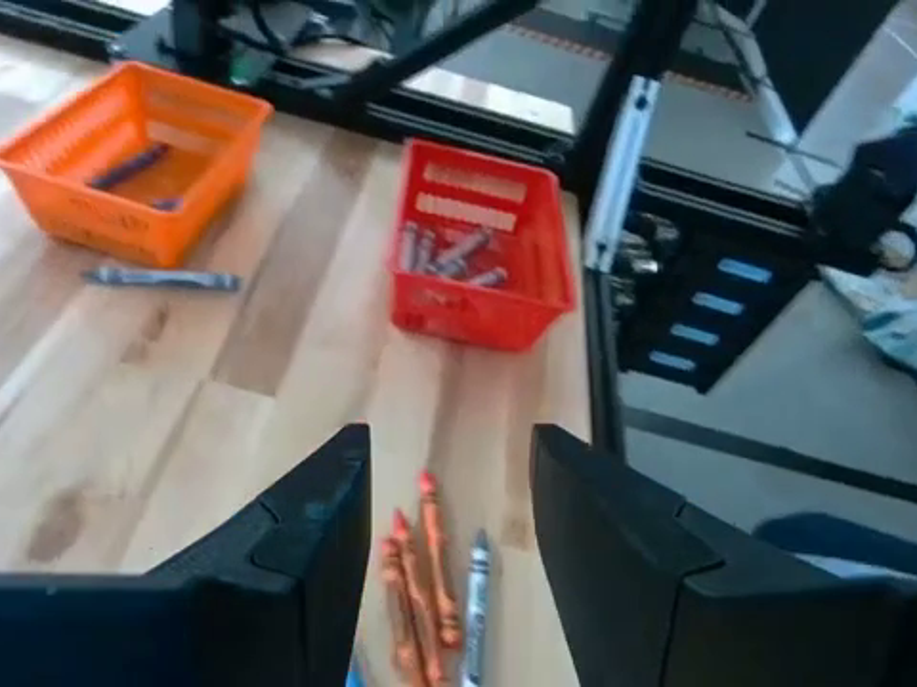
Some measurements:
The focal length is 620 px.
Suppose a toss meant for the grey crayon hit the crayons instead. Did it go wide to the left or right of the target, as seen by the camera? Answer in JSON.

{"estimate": "right"}

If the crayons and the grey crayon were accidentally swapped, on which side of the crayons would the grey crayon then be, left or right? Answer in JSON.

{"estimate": "right"}

